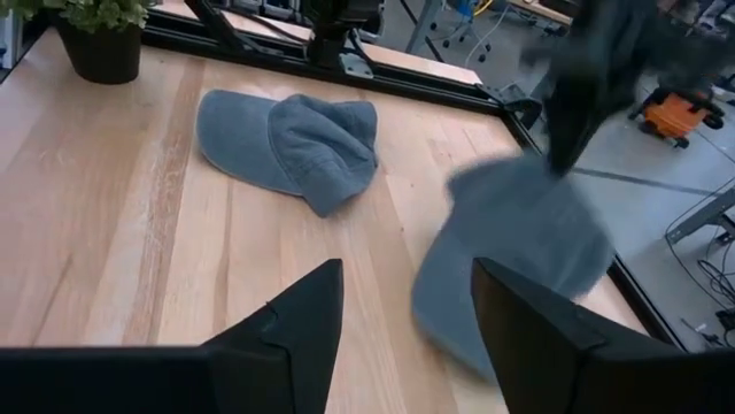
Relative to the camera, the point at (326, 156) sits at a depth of 40.4 cm.
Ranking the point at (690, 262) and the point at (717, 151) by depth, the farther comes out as the point at (717, 151).
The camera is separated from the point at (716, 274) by 233.1 cm.
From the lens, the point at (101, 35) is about 37.4 cm away.
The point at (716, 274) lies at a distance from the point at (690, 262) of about 18.3 cm.
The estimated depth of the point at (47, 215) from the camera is 30.3 cm.
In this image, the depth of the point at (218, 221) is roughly 35.5 cm.
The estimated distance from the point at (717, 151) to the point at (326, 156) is 515.1 cm.
